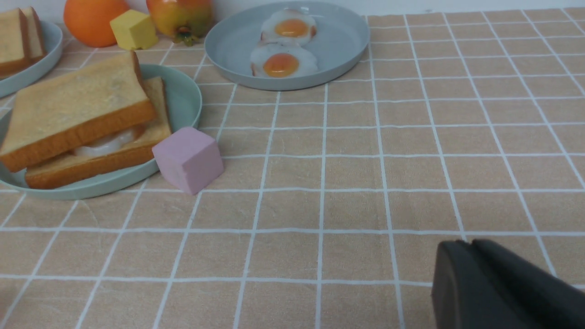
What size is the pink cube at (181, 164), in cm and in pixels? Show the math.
Real size ≈ 5.2 cm
Opposite edges: (163, 177), (216, 142)
Size in the image = √((216 − 163)² + (177 − 142)²) = 64 px
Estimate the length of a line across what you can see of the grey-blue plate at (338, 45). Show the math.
Real size ≈ 18.3 cm
Opposite edges: (206, 52), (369, 39)
Size in the image = √((369 − 206)² + (52 − 39)²) = 164 px
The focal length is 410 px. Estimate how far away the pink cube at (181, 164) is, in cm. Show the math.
Depth = focal length × real size / size in the image = 410 × 5.2 / 64 = 33.3 cm
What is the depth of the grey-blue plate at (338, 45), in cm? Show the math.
Depth = focal length × real size / size in the image = 410 × 18.3 / 164 = 45.8 cm
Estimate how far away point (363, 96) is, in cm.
40.5
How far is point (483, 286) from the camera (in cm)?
9.0
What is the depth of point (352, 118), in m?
0.38
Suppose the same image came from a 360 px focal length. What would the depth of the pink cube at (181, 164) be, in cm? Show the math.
Depth = focal length × real size / size in the image = 360 × 5.2 / 64 = 29.2 cm
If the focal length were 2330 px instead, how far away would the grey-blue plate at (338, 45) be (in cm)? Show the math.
Depth = focal length × real size / size in the image = 2330 × 18.3 / 164 = 260.0 cm
